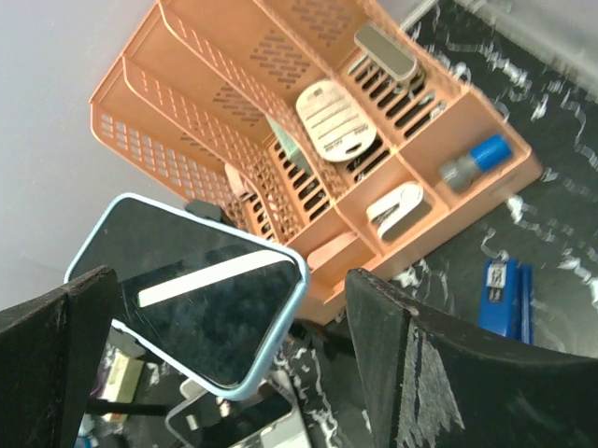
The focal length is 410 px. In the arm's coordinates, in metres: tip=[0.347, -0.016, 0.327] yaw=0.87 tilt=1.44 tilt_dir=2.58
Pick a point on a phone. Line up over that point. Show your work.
Phone: pixel (215, 284)
Spot straight below the gripper: (512, 370)
Gap right in the image ≈ -0.045 m
Gap up in the image ≈ 0.017 m
Image right, in the arm's axes = (cos(yaw), sin(yaw)) = (cos(0.87), sin(0.87)) = (0.645, 0.764)
Image up, in the arm's axes = (-sin(yaw), cos(yaw)) = (-0.764, 0.645)
Move = gap right × image right + gap up × image up = -0.045 × (0.645, 0.764) + 0.017 × (-0.764, 0.645) = (-0.042, -0.023) m
New position = tip + move = (0.347, -0.016) + (-0.042, -0.023) = (0.305, -0.039) m
Distance to move = √((-0.042)² + (-0.023)²) = 0.048 m
Lined up before the move (within 0.02 m)? 0.048 ≥ 0.02, so no
